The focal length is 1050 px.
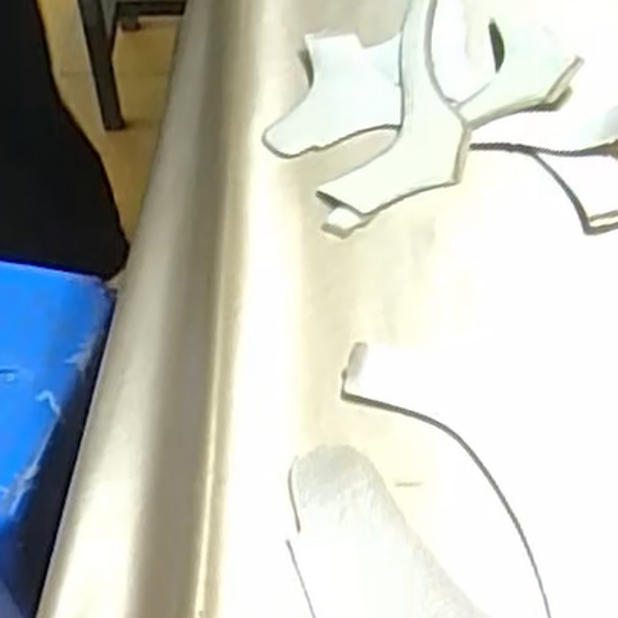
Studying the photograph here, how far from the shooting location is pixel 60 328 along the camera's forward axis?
2.591ft

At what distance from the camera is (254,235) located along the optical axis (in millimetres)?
493

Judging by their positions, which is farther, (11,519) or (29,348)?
(29,348)

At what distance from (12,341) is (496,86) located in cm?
42.7

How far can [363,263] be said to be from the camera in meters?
0.476

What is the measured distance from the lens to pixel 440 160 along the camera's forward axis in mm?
511

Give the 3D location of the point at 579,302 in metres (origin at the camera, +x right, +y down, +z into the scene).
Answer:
(0.117, -0.002, 0.464)

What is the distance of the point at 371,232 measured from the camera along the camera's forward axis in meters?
0.490

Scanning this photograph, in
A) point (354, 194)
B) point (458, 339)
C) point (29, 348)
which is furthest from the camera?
point (29, 348)

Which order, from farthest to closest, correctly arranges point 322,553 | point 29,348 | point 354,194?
point 29,348 > point 354,194 > point 322,553

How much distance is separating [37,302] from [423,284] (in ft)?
1.399

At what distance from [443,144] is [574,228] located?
0.077m

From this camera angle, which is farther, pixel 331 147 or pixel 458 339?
pixel 331 147

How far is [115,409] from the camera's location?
0.508 meters

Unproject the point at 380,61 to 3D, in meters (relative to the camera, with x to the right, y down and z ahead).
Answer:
(0.036, -0.126, 0.554)

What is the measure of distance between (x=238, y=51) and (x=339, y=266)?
0.160m

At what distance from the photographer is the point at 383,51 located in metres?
0.557

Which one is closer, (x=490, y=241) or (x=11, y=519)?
(x=490, y=241)

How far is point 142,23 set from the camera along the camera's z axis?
1.535m

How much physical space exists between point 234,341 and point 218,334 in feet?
0.040

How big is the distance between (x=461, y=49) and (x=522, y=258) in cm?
14.1

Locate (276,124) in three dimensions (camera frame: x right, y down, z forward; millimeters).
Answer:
(-16, -91, 530)

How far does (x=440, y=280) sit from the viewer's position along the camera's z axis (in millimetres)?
472
